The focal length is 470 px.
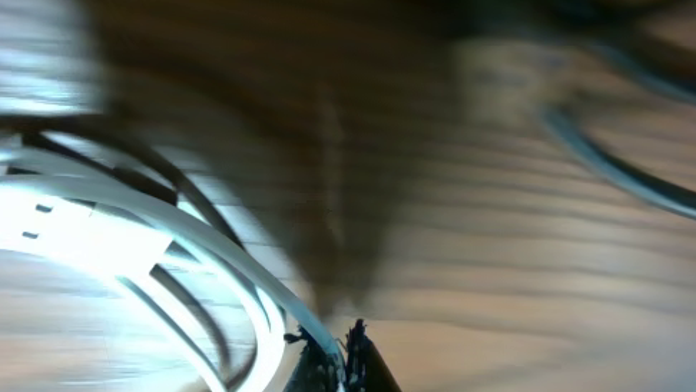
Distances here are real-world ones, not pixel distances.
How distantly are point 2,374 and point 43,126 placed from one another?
6.3 cm

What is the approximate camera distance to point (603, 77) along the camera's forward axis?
87mm

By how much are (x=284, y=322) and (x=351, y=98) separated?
0.051 meters

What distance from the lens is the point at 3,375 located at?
9.5 cm

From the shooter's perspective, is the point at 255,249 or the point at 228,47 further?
the point at 255,249

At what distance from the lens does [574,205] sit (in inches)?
4.13

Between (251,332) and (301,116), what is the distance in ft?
0.176

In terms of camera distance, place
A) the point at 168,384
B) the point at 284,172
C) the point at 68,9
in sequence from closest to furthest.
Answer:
the point at 68,9 < the point at 284,172 < the point at 168,384

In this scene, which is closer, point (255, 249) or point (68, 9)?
point (68, 9)

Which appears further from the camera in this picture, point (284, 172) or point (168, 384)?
point (168, 384)

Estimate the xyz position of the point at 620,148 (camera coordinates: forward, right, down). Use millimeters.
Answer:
(98, 56, -10)

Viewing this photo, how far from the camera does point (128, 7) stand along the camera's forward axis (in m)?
0.061

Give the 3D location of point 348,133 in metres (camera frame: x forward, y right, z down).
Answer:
(0.081, 0.000, -0.011)

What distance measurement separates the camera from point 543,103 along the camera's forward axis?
0.087m

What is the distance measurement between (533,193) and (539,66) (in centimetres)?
2.9

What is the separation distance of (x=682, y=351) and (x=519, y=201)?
0.112m

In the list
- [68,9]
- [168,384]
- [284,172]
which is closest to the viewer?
[68,9]

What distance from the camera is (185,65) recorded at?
6.8cm

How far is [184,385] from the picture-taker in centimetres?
11.1

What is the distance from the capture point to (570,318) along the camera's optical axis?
0.433 feet

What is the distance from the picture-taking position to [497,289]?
0.383 feet

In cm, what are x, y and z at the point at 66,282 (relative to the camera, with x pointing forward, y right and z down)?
(8.5, -5.3, 1.6)

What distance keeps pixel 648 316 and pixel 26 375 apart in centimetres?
16.7
